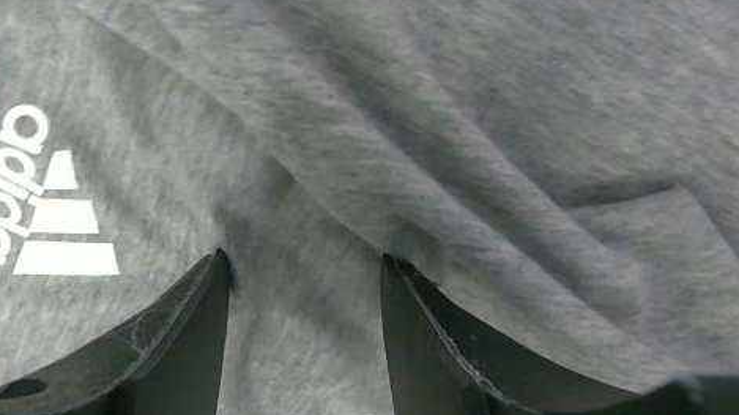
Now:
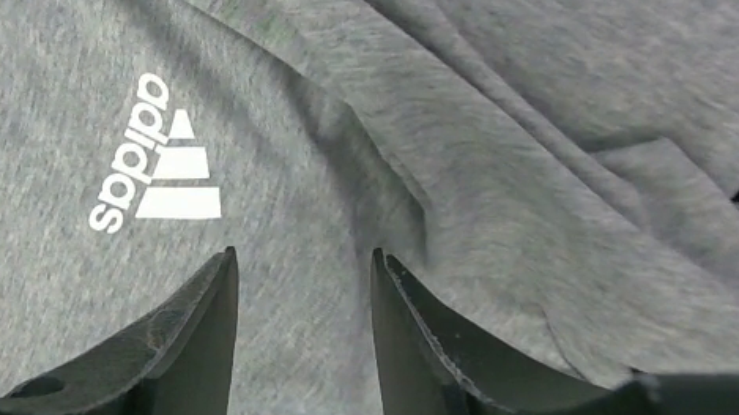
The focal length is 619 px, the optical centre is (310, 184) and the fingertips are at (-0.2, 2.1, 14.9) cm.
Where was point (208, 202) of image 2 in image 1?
[101, 259]
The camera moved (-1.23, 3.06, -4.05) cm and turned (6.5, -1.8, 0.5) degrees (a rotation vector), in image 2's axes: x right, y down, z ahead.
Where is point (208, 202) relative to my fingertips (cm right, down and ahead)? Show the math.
Same point in image 1: (101, 259)
Lens distortion: small
With the camera's turn undone = (101, 259) rotated by (-6.5, 1.8, -0.5) degrees = (119, 332)
Disparity in y = 332 - 202 = 130 px
Pixels from centre = 332 - 184 = 148 px
Depth = (focal length * move down - pixels from centre * move ahead) / disparity = (619 * 3.06 - 148 * (-4.05)) / 130 = (1894.14 - (-599.4)) / 130 = 2493.54 / 130 = 19.2 cm
Right of the camera = (x - centre x) * depth / focal length = (208 - 310) * 19.2 / 619 = -3.2 cm
Down from the camera = (y - centre y) * depth / focal length = (202 - 184) * 19.2 / 619 = 0.6 cm
From the fingertips = (right, down, depth) - fingertips = (-3.2, 0.6, 19.2) - (-0.2, 2.1, 14.9) = (-3.0, -1.5, 4.3) cm
Between the fingers? no
